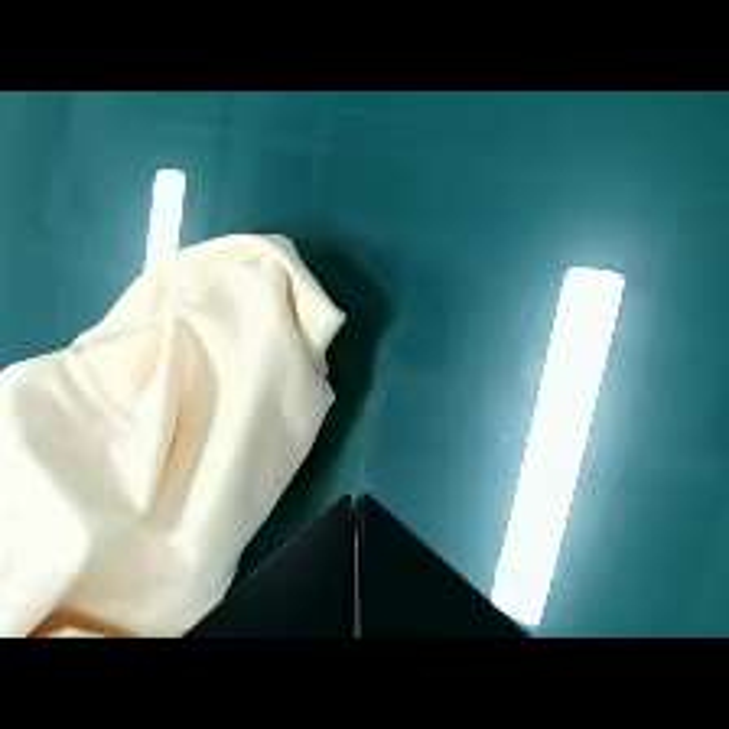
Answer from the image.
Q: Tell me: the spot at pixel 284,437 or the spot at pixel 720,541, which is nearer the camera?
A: the spot at pixel 720,541
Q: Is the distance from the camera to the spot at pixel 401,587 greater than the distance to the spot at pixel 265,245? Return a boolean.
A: false
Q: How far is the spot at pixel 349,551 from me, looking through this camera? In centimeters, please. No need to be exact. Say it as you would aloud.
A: fourteen centimetres
